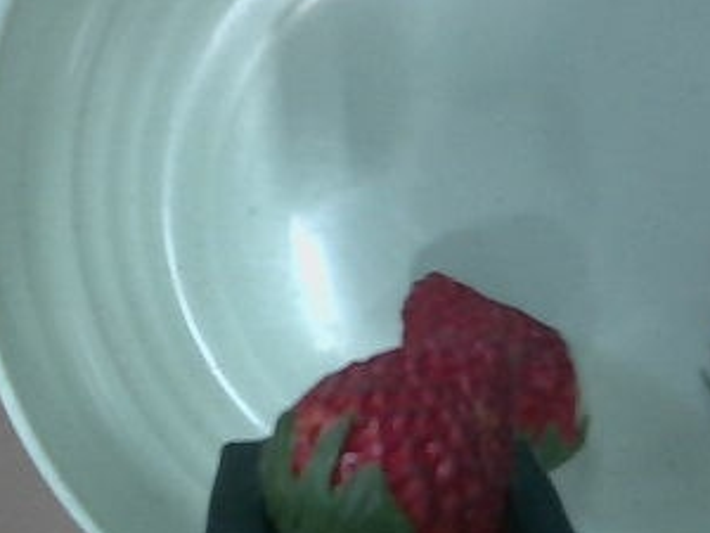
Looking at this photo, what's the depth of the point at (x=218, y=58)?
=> 18.7 centimeters
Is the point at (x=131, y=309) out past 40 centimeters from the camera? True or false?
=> false
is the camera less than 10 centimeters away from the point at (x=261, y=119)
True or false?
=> false
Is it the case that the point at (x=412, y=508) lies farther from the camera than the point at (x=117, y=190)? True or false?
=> false
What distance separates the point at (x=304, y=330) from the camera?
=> 20.9 centimeters
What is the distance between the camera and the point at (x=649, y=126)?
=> 18.8 centimeters
